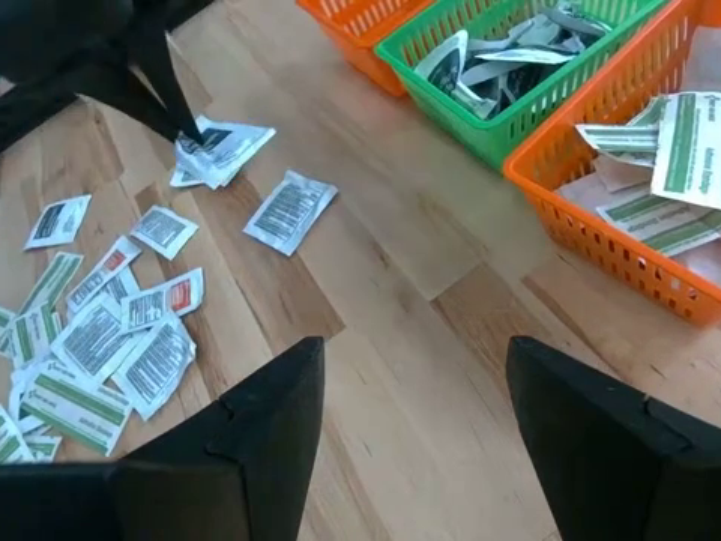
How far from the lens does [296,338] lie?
0.921ft

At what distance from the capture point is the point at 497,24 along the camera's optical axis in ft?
1.056

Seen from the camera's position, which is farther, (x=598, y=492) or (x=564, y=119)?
(x=564, y=119)

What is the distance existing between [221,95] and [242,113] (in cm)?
4.4

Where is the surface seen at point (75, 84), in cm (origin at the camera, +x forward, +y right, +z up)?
(21.4, -12.4, 8.1)

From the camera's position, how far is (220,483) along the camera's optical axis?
2.06 inches

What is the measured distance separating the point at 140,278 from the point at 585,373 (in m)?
0.336

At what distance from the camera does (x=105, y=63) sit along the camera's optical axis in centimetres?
22.0

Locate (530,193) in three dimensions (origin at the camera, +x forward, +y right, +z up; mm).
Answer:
(208, 74, 34)

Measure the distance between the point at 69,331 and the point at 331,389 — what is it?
0.683ft

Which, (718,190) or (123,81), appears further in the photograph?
(123,81)

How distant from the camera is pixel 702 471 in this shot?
0.167 ft

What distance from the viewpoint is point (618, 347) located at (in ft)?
0.704

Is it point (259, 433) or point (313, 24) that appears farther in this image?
point (313, 24)

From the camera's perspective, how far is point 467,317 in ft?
0.816

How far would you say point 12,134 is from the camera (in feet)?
1.752

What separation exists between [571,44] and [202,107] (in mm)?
313
